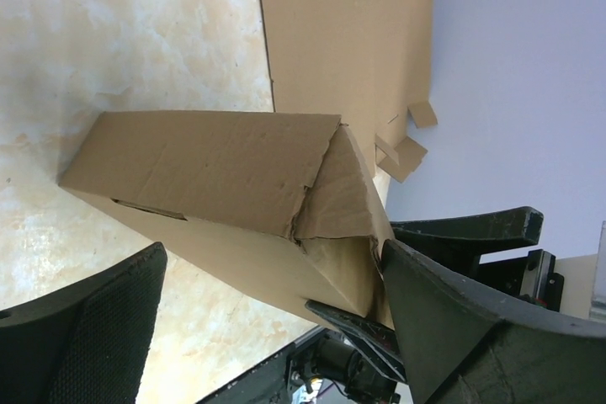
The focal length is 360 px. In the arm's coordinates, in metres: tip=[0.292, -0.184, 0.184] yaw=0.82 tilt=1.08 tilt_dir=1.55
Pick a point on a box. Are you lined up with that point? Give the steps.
Box: pixel (238, 185)
Spot straight below the gripper: (247, 241)
Gap right in the image ≈ 0.006 m (as if seen from straight overhead; perspective puts the point's pixel left of the landing spot)
Gap up in the image ≈ 0.022 m
Image right, in the arm's axes = (cos(yaw), sin(yaw)) = (cos(0.82), sin(0.82)) = (0.682, 0.731)
Image up, in the arm's axes = (-sin(yaw), cos(yaw)) = (-0.731, 0.682)
Move = gap right × image right + gap up × image up = 0.006 × (0.682, 0.731) + 0.022 × (-0.731, 0.682) = (-0.012, 0.019) m
Target = tip + move = (0.292, -0.184) + (-0.012, 0.019) = (0.280, -0.165) m
Length of the move = √((-0.012)² + 0.019²) = 0.022 m
Lined up (within 0.02 m)? 0.022 ≥ 0.02, so no
